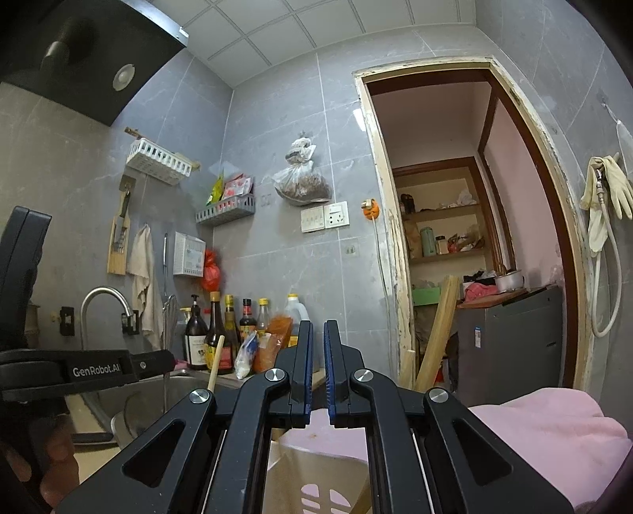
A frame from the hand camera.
Of the point at (249,243) and the point at (180,252), the shallower in depth is the point at (180,252).
The image puts the point at (429,197) at a depth of 1.937 meters.
The real-world distance between the point at (313,293) and the point at (429,197) is approximately 1.682 meters.
The distance from the camera to the point at (434,231) comes out to 1.888 meters.
The Euclidean distance from the point at (180,252) to the point at (249,243) measures 0.276 meters.
